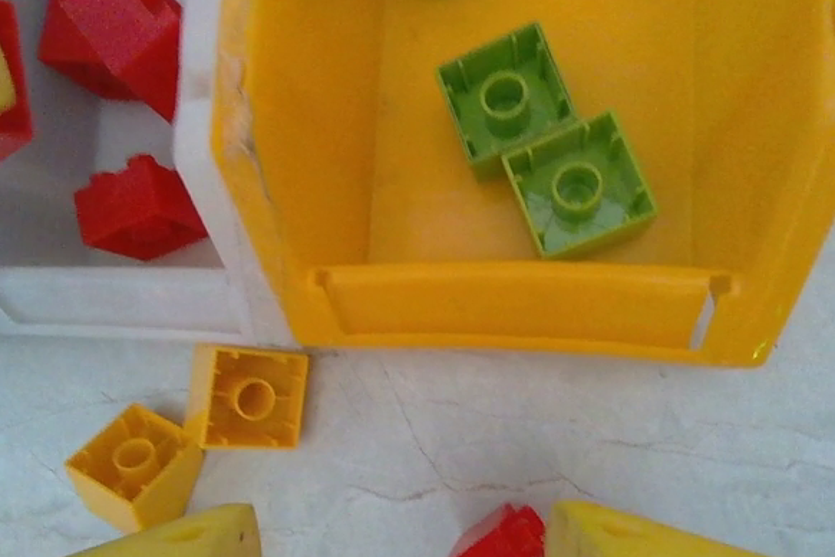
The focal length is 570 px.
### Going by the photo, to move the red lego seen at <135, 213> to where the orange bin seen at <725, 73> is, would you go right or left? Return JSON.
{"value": "right"}

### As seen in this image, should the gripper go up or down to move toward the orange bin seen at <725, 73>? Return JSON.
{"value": "up"}

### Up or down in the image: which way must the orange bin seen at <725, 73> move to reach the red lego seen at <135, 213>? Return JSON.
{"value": "down"}

